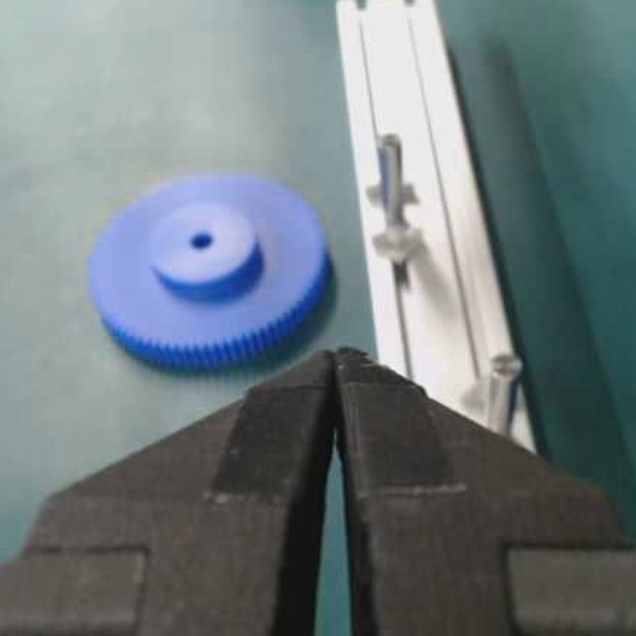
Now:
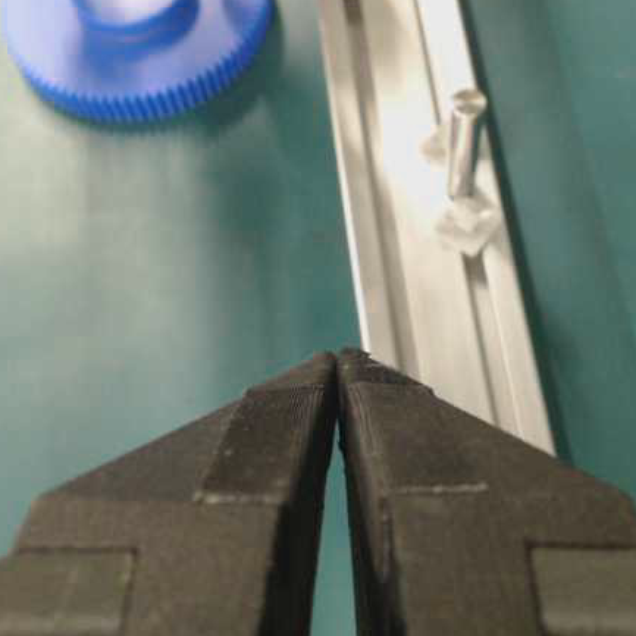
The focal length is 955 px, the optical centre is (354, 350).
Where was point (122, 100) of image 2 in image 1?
[192, 347]
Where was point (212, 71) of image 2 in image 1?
[273, 323]
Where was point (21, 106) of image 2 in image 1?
[99, 348]
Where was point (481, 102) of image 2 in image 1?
[517, 365]
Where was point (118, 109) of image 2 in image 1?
[187, 355]
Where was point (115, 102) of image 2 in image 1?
[185, 348]
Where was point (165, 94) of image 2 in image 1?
[230, 343]
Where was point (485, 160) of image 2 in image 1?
[521, 413]
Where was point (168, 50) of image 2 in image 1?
[235, 304]
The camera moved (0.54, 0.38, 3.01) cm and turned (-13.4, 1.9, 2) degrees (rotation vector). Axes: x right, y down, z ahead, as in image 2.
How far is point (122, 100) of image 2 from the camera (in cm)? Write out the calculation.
Match in image 1: (192, 347)
Lens distortion: small
Corrected for the turn = (192, 347) rotated by (13.4, -1.9, -2) degrees = (150, 125)
Shift in x = 150 - 122 = 28 px
Pixels from centre = 150 - 354 = -204 px
Depth = (focal length · move right - pixels from centre · move ahead) / shift = (955 · 0.54 - (-204) · 3.01) / 28 = (515.7 - (-614.04)) / 28 = 1129.74 / 28 = 40.3 cm
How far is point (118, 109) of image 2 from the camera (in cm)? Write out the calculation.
Match in image 1: (187, 355)
Lens distortion: small
Corrected for the turn = (187, 355) rotated by (13.4, -1.9, -2) degrees = (146, 134)
Shift in x = 146 - 118 = 28 px
Pixels from centre = 146 - 354 = -208 px
Depth = (focal length · move right - pixels from centre · move ahead) / shift = (955 · 0.54 - (-208) · 3.01) / 28 = (515.7 - (-626.08)) / 28 = 1141.78 / 28 = 40.8 cm
